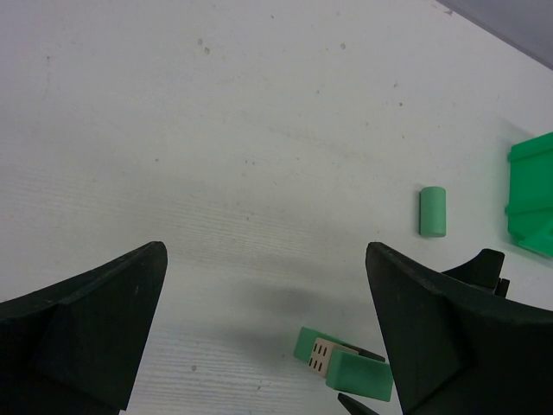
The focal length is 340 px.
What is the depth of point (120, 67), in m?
0.31
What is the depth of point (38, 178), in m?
0.27
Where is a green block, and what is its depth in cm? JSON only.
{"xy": [354, 373], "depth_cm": 27.1}
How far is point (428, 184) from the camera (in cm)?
44.5
